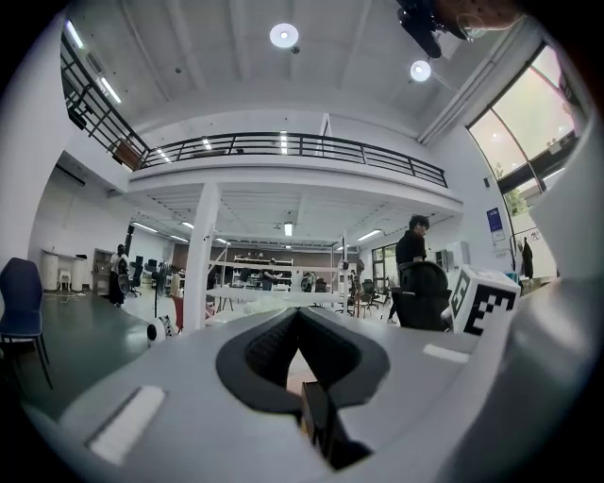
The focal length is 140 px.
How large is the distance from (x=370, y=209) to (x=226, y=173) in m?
3.188

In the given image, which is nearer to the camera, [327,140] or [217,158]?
[217,158]

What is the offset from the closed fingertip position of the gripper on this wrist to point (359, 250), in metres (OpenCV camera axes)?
(3.079, 0.538, 6.873)

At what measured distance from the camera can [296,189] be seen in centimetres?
217.3

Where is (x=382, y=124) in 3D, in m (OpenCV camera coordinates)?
(2.302, -3.174, 2.945)

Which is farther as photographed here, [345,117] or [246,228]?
[246,228]

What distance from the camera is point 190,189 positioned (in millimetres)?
2079

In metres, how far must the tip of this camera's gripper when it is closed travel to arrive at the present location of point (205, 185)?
2.532

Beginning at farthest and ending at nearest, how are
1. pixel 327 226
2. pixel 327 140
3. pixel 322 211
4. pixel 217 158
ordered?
pixel 327 226, pixel 322 211, pixel 327 140, pixel 217 158

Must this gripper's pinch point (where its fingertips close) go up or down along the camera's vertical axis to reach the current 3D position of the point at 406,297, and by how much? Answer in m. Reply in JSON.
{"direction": "down", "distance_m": 0.297}

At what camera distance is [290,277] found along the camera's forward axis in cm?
711.8

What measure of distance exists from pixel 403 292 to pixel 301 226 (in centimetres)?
395.5

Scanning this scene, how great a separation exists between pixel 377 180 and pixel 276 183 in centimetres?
168.5

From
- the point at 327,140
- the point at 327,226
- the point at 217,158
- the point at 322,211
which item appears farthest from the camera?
the point at 327,226

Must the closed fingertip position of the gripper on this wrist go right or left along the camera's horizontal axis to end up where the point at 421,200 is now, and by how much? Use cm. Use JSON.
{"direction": "right", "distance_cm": 231.3}

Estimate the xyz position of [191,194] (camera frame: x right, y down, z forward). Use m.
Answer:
(-2.461, -1.011, 2.717)

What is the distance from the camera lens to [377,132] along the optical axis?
2.937 meters

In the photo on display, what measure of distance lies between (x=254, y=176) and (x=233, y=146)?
3.554ft

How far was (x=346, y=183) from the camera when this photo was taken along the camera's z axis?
6.870ft

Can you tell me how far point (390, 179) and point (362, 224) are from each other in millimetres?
2028

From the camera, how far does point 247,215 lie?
388.0 cm

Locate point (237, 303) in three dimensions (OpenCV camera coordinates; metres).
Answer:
(-1.919, 2.007, 4.008)

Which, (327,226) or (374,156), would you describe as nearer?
(374,156)

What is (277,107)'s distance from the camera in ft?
9.059

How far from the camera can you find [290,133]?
95.33 inches

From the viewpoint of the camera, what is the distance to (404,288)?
700 millimetres

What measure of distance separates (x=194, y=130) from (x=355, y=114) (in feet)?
19.240
